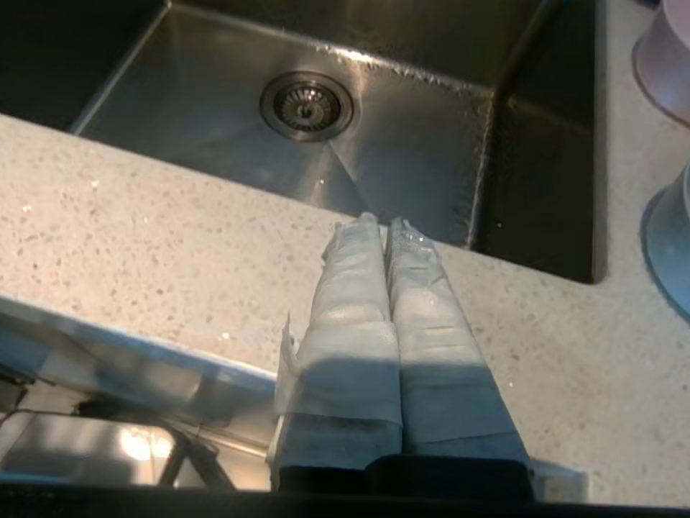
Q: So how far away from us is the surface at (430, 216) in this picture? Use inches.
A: Approximately 21.2 inches
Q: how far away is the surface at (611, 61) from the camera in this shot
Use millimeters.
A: Approximately 359 millimeters
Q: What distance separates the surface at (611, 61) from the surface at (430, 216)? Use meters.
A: Approximately 0.234 meters
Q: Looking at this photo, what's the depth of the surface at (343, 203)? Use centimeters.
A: Approximately 53.7 centimeters
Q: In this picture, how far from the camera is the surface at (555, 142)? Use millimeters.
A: Approximately 398 millimeters
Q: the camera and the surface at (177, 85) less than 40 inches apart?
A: Yes
